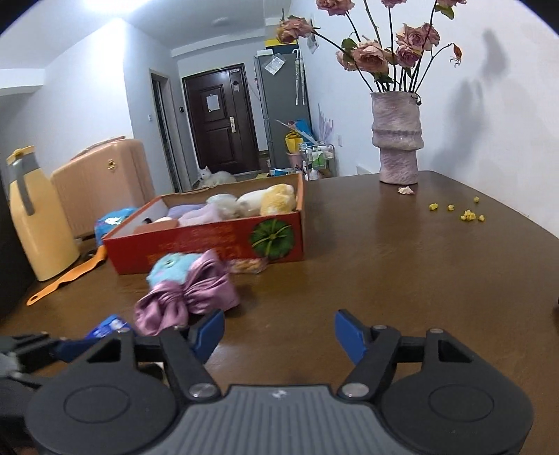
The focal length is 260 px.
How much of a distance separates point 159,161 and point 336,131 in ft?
7.850

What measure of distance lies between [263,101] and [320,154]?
1356 millimetres

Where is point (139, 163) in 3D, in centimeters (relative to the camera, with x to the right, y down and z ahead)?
(-39.0, -24.7, 61.2)

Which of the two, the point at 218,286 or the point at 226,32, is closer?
the point at 218,286

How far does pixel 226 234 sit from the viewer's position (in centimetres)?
33.4

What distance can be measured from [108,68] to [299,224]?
3.193 metres

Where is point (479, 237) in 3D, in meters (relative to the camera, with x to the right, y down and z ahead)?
(0.319, -0.025, 0.328)

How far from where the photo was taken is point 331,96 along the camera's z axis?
1759 millimetres

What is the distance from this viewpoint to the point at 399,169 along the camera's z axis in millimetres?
576

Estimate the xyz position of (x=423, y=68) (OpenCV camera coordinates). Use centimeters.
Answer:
(44.3, -57.3, 56.4)

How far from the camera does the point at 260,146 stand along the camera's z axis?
451.5cm

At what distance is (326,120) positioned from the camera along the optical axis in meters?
2.085

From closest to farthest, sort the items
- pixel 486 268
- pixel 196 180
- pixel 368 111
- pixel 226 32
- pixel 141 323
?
pixel 141 323
pixel 486 268
pixel 368 111
pixel 226 32
pixel 196 180

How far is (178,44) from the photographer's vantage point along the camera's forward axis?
3108mm

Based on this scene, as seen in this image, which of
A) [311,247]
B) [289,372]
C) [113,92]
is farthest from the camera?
[113,92]

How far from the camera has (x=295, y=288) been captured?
0.300 metres

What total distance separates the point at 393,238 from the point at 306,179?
6.482 ft

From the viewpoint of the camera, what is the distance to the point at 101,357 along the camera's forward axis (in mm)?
66

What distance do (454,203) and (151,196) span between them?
774 mm

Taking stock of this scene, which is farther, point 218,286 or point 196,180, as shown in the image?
point 196,180

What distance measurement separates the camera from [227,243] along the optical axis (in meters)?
0.341

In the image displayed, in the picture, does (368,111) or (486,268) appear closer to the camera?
(486,268)

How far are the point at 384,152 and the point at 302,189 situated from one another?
334 mm
